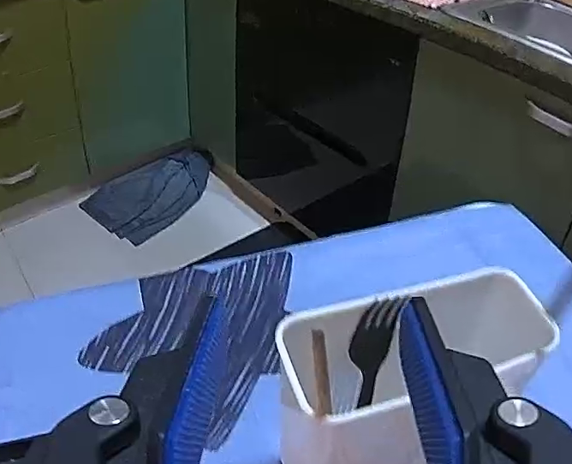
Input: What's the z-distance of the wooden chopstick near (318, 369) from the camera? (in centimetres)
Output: 28.3cm.
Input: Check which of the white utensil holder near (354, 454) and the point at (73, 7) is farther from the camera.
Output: The point at (73, 7).
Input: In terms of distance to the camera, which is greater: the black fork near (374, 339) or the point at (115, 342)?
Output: The point at (115, 342).
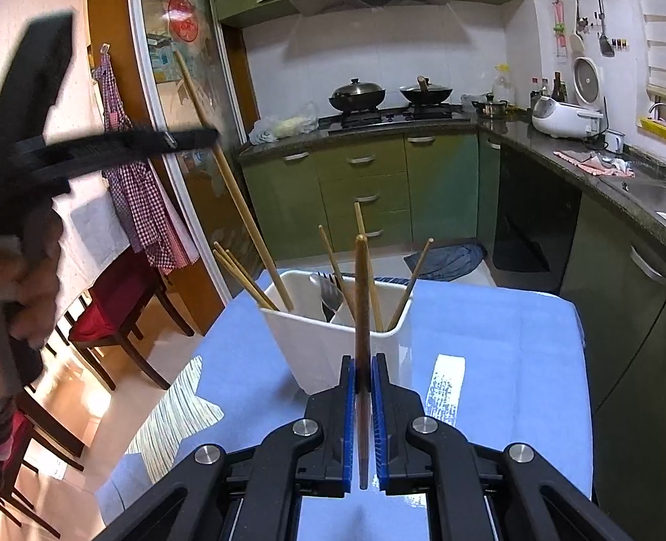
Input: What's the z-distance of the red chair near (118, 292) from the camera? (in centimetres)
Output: 115.7cm.
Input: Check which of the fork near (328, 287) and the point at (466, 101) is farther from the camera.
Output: The point at (466, 101).
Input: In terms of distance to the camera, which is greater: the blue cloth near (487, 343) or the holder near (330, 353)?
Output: The blue cloth.
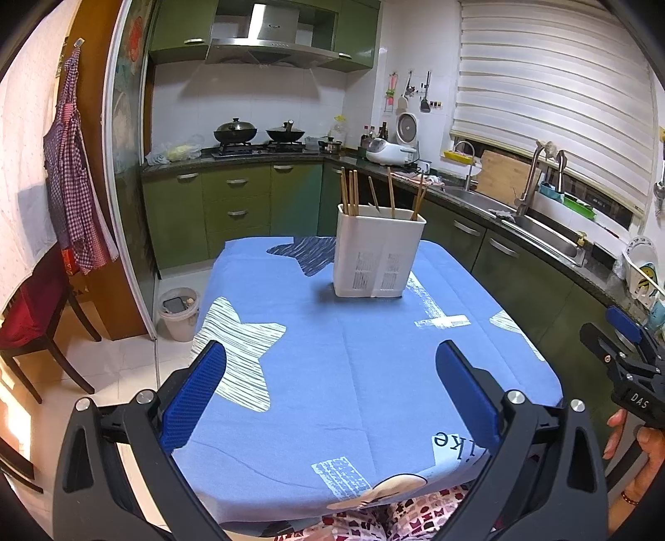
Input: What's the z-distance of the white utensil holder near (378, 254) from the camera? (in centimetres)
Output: 42.0cm.
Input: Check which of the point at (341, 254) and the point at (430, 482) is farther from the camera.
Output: The point at (341, 254).
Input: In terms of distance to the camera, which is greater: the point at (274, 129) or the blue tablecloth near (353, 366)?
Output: The point at (274, 129).
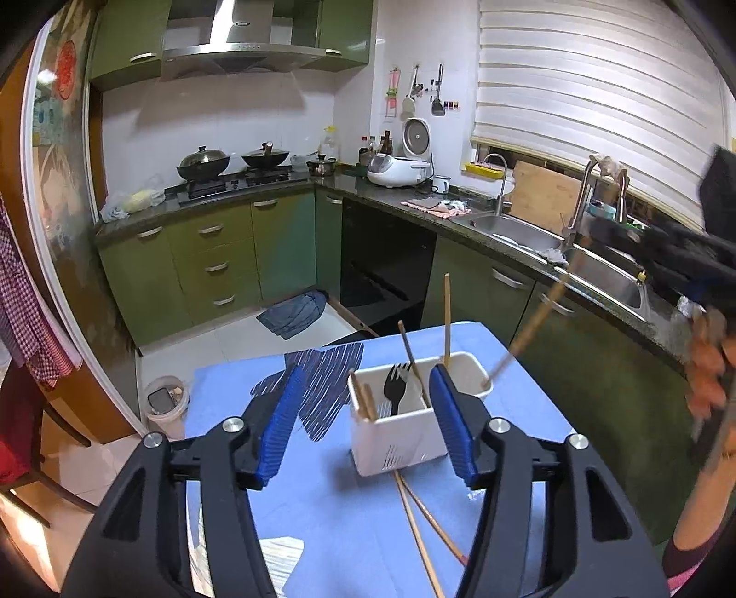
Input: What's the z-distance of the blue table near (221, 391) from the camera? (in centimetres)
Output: 41.7cm.
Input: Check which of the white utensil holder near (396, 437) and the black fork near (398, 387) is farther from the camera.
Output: The black fork.
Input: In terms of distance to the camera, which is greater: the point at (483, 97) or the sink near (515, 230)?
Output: The point at (483, 97).
